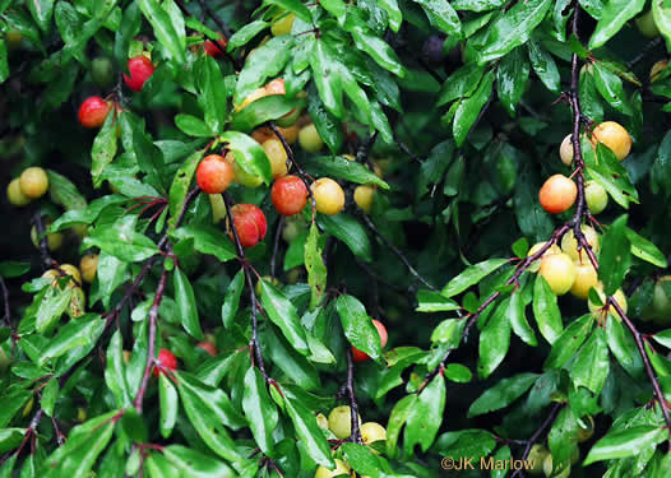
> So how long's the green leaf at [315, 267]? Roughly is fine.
2 inches
